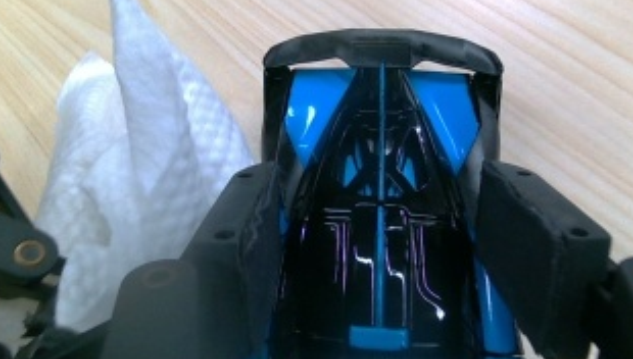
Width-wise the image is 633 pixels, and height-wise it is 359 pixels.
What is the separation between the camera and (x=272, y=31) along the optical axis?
18.3cm

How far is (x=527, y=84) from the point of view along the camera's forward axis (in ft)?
0.518

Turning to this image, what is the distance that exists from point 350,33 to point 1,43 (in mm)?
162

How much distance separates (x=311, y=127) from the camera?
10.6cm

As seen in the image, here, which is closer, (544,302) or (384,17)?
(544,302)

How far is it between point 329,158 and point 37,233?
0.062 metres

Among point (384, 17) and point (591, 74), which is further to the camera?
point (384, 17)

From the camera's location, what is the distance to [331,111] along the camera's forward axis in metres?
0.108

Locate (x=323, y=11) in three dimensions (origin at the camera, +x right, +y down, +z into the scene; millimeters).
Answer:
(3, -72, 187)

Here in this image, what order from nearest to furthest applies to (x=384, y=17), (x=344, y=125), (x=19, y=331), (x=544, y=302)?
(x=544, y=302)
(x=344, y=125)
(x=19, y=331)
(x=384, y=17)

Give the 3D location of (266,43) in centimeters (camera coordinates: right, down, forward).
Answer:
(-2.0, -5.5, 18.0)

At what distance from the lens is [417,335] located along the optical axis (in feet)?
0.261

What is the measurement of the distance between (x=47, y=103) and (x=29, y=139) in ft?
0.056

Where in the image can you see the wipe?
(141,162)

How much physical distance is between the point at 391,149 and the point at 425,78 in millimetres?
27

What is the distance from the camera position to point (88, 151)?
0.122m

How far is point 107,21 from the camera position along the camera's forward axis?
0.196 metres

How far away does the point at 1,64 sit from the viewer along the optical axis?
0.614ft
